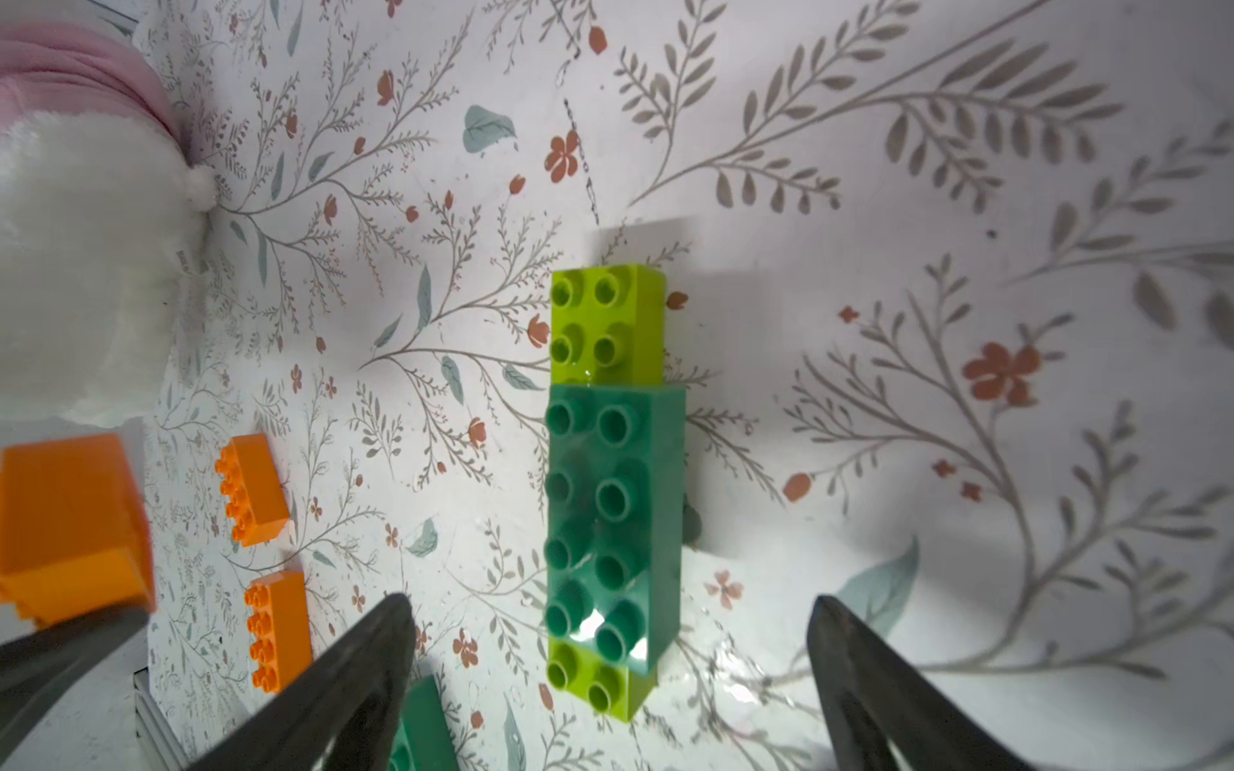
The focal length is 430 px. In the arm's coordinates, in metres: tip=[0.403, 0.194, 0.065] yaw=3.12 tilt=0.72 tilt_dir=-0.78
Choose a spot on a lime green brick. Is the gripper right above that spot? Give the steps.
Lime green brick: at (606, 346)
Spot straight below the gripper: (636, 604)
Offset right in the picture: about -0.019 m
Offset up in the picture: about 0.059 m
Picture right, in the arm's axes = (cos(yaw), sin(yaw)) = (cos(3.12), sin(3.12)) = (-1.000, 0.022)
Picture up, in the arm's axes = (-sin(yaw), cos(yaw)) = (-0.022, -1.000)
Move = offset right * picture right + offset up * picture up = -0.019 * (-1.000, 0.022) + 0.059 * (-0.022, -1.000) = (0.018, -0.059) m
Goal = tip + move = (0.403, 0.194) + (0.018, -0.059) = (0.421, 0.135) m
Length of the move = sqrt(0.018^2 + (-0.059)^2) = 0.062 m
Lined up (within 0.02 m)? 0.062 >= 0.02, so no
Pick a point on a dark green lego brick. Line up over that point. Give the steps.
Dark green lego brick: at (614, 480)
Spot straight below the gripper: (636, 604)
Offset right in the picture: about -0.003 m
Offset up in the picture: about 0.028 m
Picture right, in the arm's axes = (cos(yaw), sin(yaw)) = (cos(3.12), sin(3.12)) = (-1.000, 0.022)
Picture up, in the arm's axes = (-sin(yaw), cos(yaw)) = (-0.022, -1.000)
Move = offset right * picture right + offset up * picture up = -0.003 * (-1.000, 0.022) + 0.028 * (-0.022, -1.000) = (0.002, -0.028) m
Goal = tip + move = (0.403, 0.194) + (0.002, -0.028) = (0.405, 0.166) m
Length of the move = sqrt(0.002^2 + (-0.028)^2) = 0.028 m
Lined up before moving (within 0.02 m)? 0.028 >= 0.02, so no
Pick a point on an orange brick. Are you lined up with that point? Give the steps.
Orange brick: at (250, 488)
Spot straight below the gripper: (636, 604)
Offset right in the picture: about -0.308 m
Offset up in the picture: about -0.020 m, ignoring height (the point only appears above the landing spot because of the viewpoint)
Picture right, in the arm's axes = (cos(yaw), sin(yaw)) = (cos(3.12), sin(3.12)) = (-1.000, 0.022)
Picture up, in the arm's axes = (-sin(yaw), cos(yaw)) = (-0.022, -1.000)
Move = offset right * picture right + offset up * picture up = -0.308 * (-1.000, 0.022) + (-0.020) * (-0.022, -1.000) = (0.308, 0.013) m
Goal = tip + move = (0.403, 0.194) + (0.308, 0.013) = (0.711, 0.207) m
Length of the move = sqrt(0.308^2 + 0.013^2) = 0.308 m
Lined up (within 0.02 m)? 0.308 >= 0.02, so no
